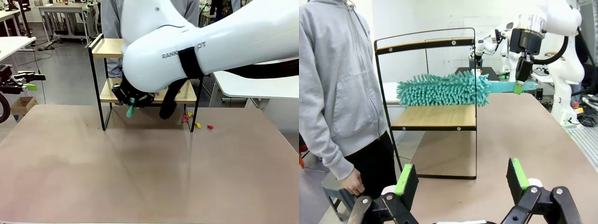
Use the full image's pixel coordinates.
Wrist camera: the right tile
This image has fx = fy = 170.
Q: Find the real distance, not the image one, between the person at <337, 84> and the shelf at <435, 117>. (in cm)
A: 34.9 centimetres.
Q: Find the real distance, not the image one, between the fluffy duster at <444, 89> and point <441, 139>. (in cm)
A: 24.6 centimetres.
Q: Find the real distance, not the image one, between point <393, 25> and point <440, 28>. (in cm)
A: 128.0 centimetres.
